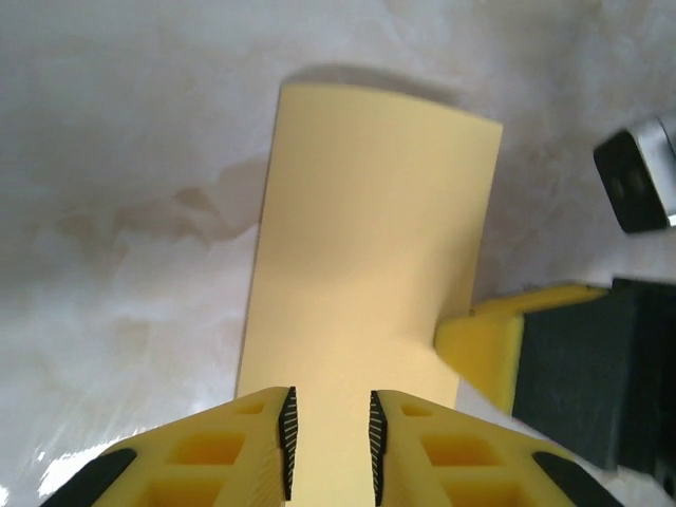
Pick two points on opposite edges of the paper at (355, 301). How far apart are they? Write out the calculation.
Real span ≈ 8.0 cm
Edge pixels: (252, 285), (440, 315)
Span in the image = √((440 − 252)² + (315 − 285)²) = 190 px
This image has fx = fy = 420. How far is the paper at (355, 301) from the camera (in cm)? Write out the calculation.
Distance from the camera = focal length × real span / span in the image = 420 × 8.0 / 190 = 17.7 cm
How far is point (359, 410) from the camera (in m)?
0.172
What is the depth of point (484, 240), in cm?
20.4
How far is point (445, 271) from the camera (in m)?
0.176
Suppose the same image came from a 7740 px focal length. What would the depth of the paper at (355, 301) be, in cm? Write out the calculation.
Distance from the camera = focal length × real span / span in the image = 7740 × 8.0 / 190 = 325.9 cm
